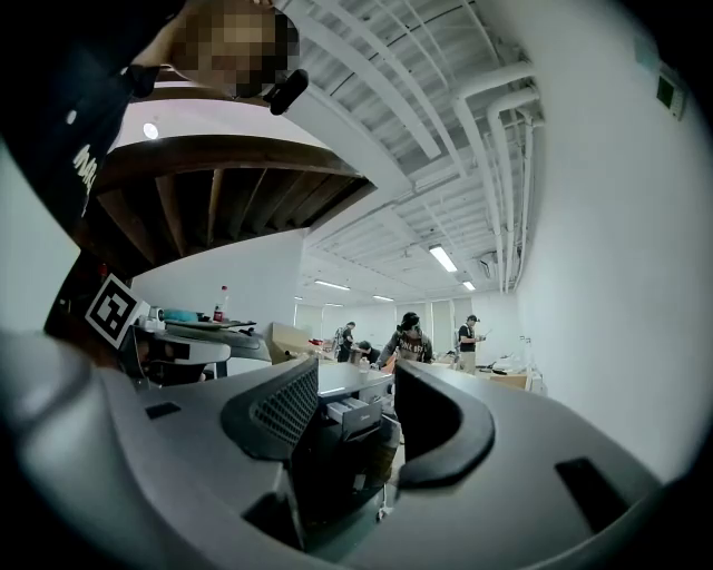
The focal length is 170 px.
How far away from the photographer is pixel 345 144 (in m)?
0.99

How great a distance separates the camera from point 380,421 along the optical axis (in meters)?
0.60

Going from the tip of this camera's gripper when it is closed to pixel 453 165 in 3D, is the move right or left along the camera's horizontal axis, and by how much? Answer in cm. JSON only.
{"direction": "right", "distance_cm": 89.4}

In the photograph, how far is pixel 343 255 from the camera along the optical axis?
3.48 metres

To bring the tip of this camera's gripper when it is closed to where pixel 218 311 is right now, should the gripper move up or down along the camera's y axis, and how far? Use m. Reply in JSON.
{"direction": "down", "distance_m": 0.110}

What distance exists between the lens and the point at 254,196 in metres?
1.18

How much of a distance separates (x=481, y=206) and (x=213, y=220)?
9.261 ft

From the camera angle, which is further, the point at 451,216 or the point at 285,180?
the point at 451,216

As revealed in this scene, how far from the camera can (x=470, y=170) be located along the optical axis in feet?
4.20

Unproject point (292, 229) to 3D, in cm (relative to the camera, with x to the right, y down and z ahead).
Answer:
(-84.7, -65.0, 205.9)

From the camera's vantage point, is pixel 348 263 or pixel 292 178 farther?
pixel 348 263

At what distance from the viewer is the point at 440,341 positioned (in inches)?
180.88

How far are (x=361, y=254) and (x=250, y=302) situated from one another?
2.29 metres

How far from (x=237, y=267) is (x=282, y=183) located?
1073 mm

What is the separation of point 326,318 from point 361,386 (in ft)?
16.91

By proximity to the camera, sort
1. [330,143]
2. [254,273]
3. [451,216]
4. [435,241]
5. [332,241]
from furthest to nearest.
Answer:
[332,241], [435,241], [451,216], [254,273], [330,143]

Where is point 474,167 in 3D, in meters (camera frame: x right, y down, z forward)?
(1.110, -1.073, 1.236)

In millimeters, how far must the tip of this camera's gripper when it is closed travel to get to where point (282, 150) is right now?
1080

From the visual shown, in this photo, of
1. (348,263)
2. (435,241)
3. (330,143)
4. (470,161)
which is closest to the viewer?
(330,143)

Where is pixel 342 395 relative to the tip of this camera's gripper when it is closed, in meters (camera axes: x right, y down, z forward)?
(-0.062, 0.480, 0.574)

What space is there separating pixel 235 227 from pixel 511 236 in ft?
10.05

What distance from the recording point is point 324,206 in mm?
1931

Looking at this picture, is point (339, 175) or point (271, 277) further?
point (271, 277)

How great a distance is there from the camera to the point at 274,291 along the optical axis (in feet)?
6.23

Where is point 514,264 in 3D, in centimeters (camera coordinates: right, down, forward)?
(313.4, -30.9, 264.3)

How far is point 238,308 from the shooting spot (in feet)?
5.11

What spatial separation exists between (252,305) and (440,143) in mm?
2371
